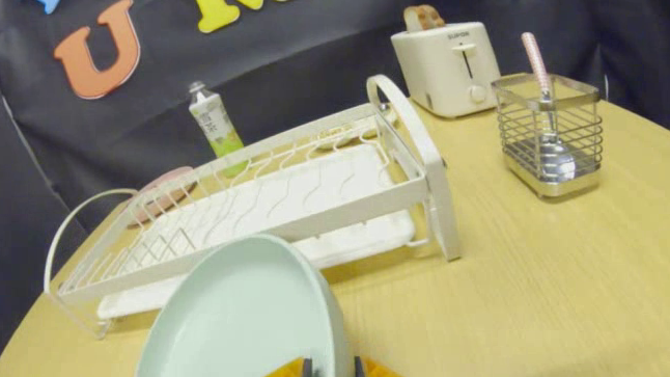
Please determine whether the white toaster @ [446, 66] is closer to the camera than the small tube @ [213, 120].

yes

Find the real distance, not the image one, between the spot at [565, 311] and the small tube @ [213, 120]. Report lengths in millimeters.

~592 mm

Which object lies further away from the lens, the spot at [586, 253] or the spot at [427, 248]?

the spot at [427, 248]

Out of the spot at [565, 311] and the spot at [245, 50], which one is the farther away?

the spot at [245, 50]

